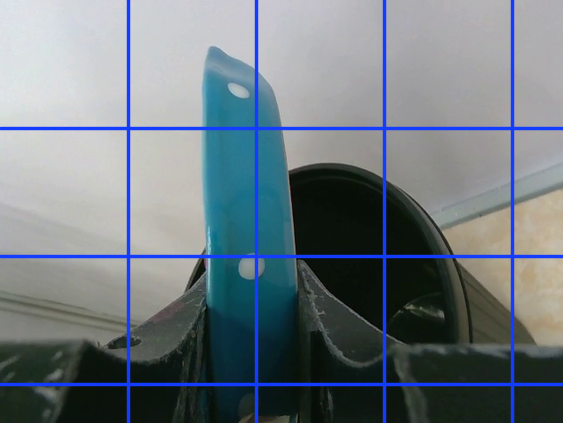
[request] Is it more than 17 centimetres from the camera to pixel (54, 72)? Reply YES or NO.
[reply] YES.
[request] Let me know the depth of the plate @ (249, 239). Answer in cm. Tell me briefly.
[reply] About 10.5 centimetres from the camera.
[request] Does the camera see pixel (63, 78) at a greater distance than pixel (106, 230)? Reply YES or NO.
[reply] NO.
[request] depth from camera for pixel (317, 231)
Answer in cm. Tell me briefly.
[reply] I'd estimate 33.7 centimetres.
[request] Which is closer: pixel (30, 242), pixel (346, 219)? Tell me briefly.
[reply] pixel (346, 219)
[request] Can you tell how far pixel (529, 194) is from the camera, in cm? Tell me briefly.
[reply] Maybe 42.5 centimetres.
